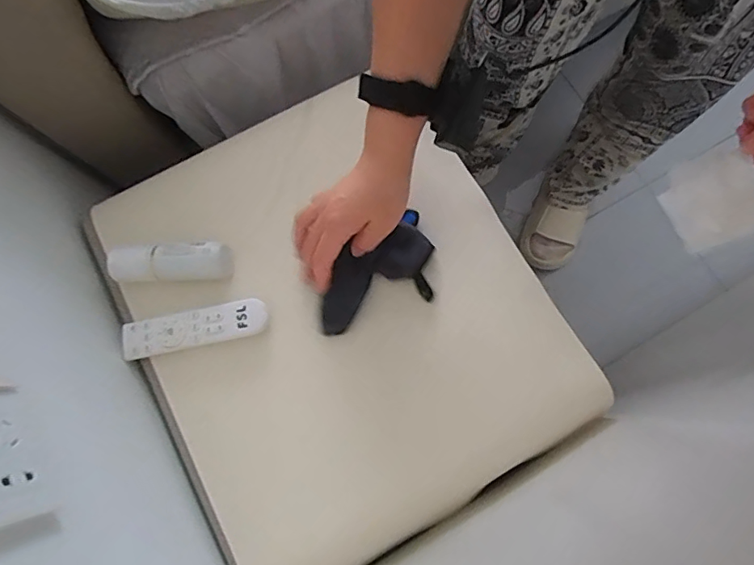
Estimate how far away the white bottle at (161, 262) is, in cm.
51.2
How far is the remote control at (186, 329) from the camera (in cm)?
51.2
